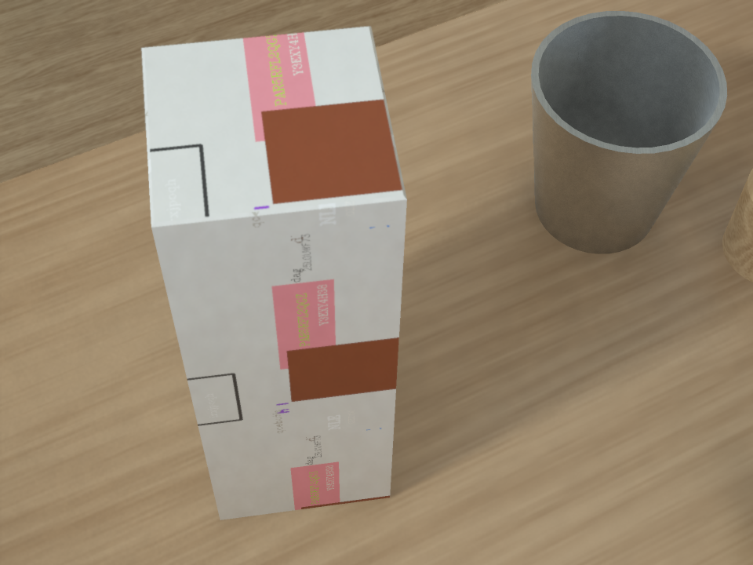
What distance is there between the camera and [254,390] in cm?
38.3

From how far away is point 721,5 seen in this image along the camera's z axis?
62.9 cm

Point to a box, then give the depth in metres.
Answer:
(281, 260), 0.327 metres

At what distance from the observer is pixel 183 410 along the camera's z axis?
0.489 meters

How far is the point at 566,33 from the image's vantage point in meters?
0.502

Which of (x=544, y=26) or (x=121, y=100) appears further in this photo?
(x=121, y=100)

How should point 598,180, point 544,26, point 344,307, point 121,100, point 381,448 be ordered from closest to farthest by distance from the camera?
point 344,307 < point 381,448 < point 598,180 < point 544,26 < point 121,100

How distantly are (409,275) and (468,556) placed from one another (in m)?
0.132

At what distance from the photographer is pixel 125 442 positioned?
1.578 feet

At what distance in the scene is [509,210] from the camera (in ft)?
1.805

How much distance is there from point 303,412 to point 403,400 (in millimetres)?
100

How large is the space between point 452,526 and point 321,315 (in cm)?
14.7

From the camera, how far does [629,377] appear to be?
501 mm

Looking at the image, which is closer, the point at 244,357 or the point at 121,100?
the point at 244,357

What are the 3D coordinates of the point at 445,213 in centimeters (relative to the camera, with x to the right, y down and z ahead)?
(3.2, -3.2, 54.9)

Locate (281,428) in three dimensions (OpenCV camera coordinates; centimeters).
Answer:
(-3.2, 5.0, 40.8)

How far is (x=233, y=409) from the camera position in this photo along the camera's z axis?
0.391 metres

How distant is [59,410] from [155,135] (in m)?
0.202
